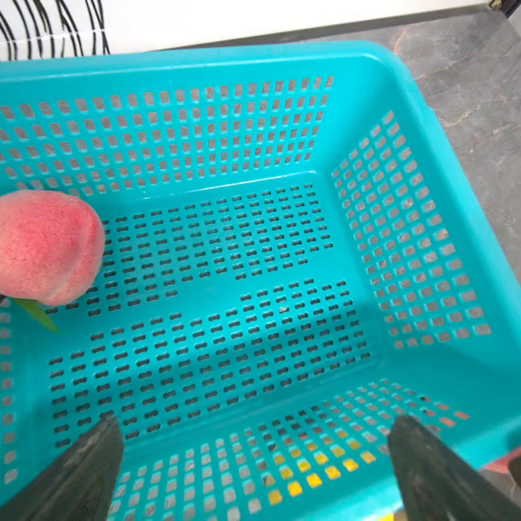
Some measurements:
In the wrist cam, what up/down offset separates the end effector's pointing axis from the pink-red round toy peach located at (x=35, y=235)?
up: 2.0 cm
Compared with the jaws, is the teal-blue perforated plastic basket located at (x=301, y=302) on the left or the right?
A) left
B) right
B
How far is it, along the gripper's heading, from the fingertips to the pink-red round toy peach located at (x=35, y=235)?
A) 10.8 cm
B) 6.0 cm
A
Say whether the arm needs to shift left or right to align with the pink-red round toy peach located at (x=35, y=235).
A) right
B) left
B
How far must I push the gripper forward so the fingertips line up with the green leaf located at (x=50, y=326)?
A) 11.8 cm
B) 4.0 cm
C) 6.9 cm
A
After a 10 cm push forward along its pointing axis, is the end effector still shy of the teal-blue perforated plastic basket located at (x=301, y=302)?
A) Yes
B) No
A
